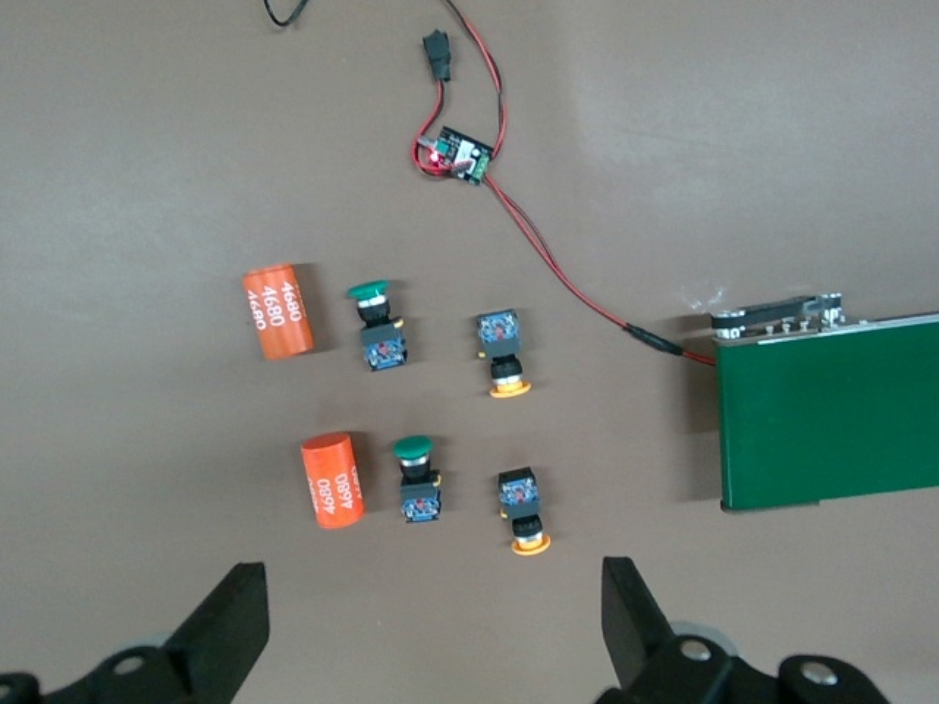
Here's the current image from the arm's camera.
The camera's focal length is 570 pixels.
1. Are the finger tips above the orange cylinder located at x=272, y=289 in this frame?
No.
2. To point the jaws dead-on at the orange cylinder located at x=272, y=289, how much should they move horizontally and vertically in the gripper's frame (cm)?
It's 16.7 cm to the left and 9.3 cm up in the gripper's frame.
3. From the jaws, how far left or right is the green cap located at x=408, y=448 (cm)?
Roughly 5.2 cm to the left.
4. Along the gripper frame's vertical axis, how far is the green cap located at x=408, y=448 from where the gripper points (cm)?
The up/down move of the end effector in its own frame that lines it up with the green cap located at x=408, y=448 is 5.6 cm down.
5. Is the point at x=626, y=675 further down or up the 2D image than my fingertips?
In the 2D image, the point at x=626, y=675 appears further down.
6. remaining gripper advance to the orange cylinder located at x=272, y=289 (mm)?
That'd be 341 mm.
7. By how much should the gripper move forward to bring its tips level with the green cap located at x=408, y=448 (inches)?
The green cap located at x=408, y=448 is 14.6 in ahead.
